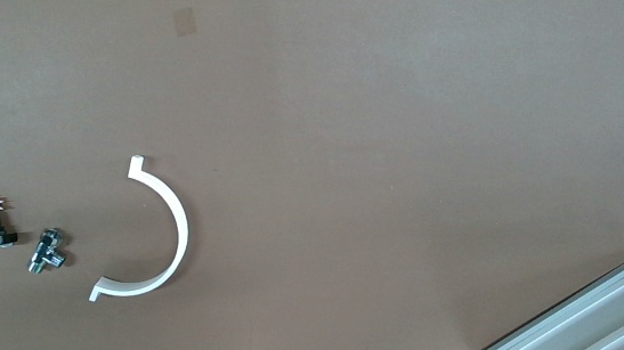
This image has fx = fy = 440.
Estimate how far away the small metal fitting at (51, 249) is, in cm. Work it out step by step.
Actual size ≈ 5.9 cm
Edges: (42, 272), (60, 231)
Size in pixels = √((60 − 42)² + (272 − 231)²) = 45 px
Distance from the camera = focal length × actual size ÷ size in pixels = 440 × 5.9 ÷ 45 = 57.7 cm
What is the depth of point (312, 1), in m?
0.504
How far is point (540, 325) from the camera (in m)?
0.557
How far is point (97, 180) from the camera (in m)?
0.549
